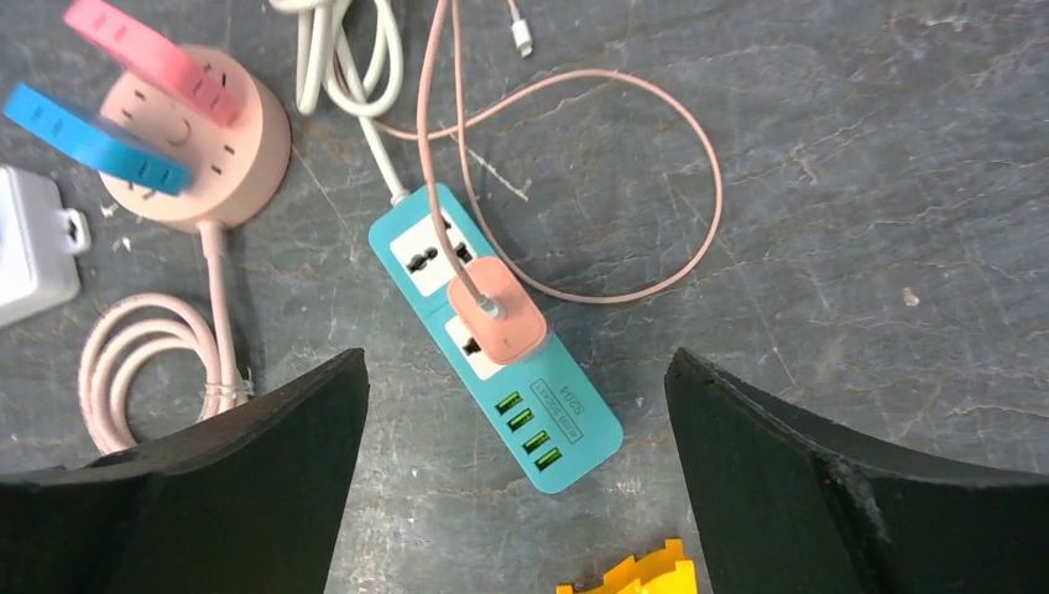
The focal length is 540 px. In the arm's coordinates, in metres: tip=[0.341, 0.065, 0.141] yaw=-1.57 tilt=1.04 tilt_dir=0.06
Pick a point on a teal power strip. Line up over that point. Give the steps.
Teal power strip: pixel (544, 407)
Going straight down, the gripper lands at: (542, 368)
Error right in the image: about 0.001 m
Error up in the image: about -0.018 m
Image right, in the arm's axes = (cos(yaw), sin(yaw)) = (cos(-1.57), sin(-1.57)) = (0.001, -1.000)
Image up, in the arm's axes = (-sin(yaw), cos(yaw)) = (1.000, 0.001)
Move = error right * image right + error up * image up = 0.001 * (0.001, -1.000) + (-0.018) * (1.000, 0.001) = (-0.018, -0.001) m
Goal = tip + move = (0.341, 0.065) + (-0.018, -0.001) = (0.323, 0.064) m
Distance to move = sqrt((-0.018)^2 + (-0.001)^2) = 0.018 m
Lined up before moving (within 0.02 m)? 0.018 < 0.02, so yes
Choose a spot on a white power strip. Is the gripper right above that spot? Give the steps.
White power strip: pixel (45, 235)
Going straight down, the gripper lands at: (542, 368)
Error right in the image: about -0.284 m
Error up in the image: about 0.075 m
Image right, in the arm's axes = (cos(yaw), sin(yaw)) = (cos(-1.57), sin(-1.57)) = (0.001, -1.000)
Image up, in the arm's axes = (-sin(yaw), cos(yaw)) = (1.000, 0.001)
Move = error right * image right + error up * image up = -0.284 * (0.001, -1.000) + 0.075 * (1.000, 0.001) = (0.075, 0.284) m
Goal = tip + move = (0.341, 0.065) + (0.075, 0.284) = (0.416, 0.349) m
Distance to move = sqrt(0.075^2 + 0.284^2) = 0.294 m
Lined up (within 0.02 m)? 0.294 >= 0.02, so no
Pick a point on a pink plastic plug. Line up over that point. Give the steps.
Pink plastic plug: pixel (136, 46)
Going straight down, the gripper lands at: (542, 368)
Error right in the image: about -0.173 m
Error up in the image: about 0.138 m
Image right, in the arm's axes = (cos(yaw), sin(yaw)) = (cos(-1.57), sin(-1.57)) = (0.001, -1.000)
Image up, in the arm's axes = (-sin(yaw), cos(yaw)) = (1.000, 0.001)
Move = error right * image right + error up * image up = -0.173 * (0.001, -1.000) + 0.138 * (1.000, 0.001) = (0.138, 0.173) m
Goal = tip + move = (0.341, 0.065) + (0.138, 0.173) = (0.479, 0.238) m
Distance to move = sqrt(0.138^2 + 0.173^2) = 0.221 m
Lined up before moving (within 0.02 m)? 0.221 >= 0.02, so no
